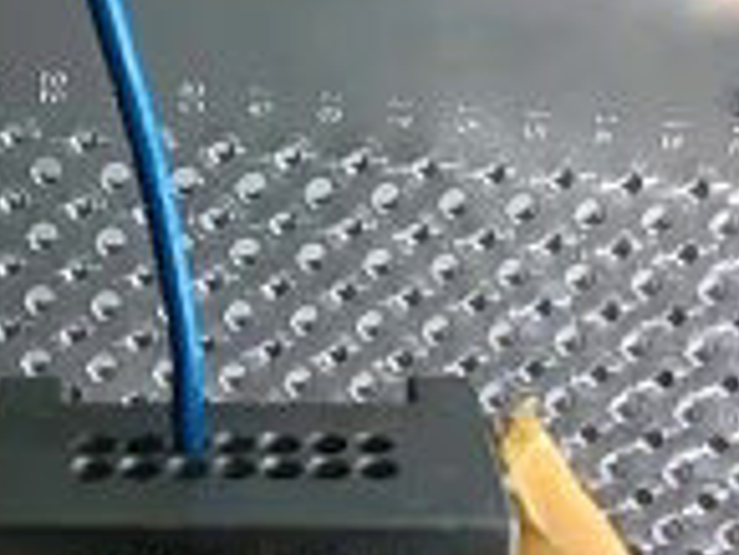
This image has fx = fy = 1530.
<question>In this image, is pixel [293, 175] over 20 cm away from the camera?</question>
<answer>Yep.</answer>
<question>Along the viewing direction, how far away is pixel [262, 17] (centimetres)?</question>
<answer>Roughly 43.0 cm.</answer>
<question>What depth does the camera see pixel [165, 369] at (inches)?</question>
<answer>Roughly 18.5 in.</answer>
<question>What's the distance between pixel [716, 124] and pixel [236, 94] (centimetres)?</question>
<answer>Roughly 13.8 cm.</answer>
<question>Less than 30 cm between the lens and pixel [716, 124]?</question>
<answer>Nope.</answer>
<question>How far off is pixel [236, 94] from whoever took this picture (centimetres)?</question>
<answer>Roughly 43.6 cm.</answer>
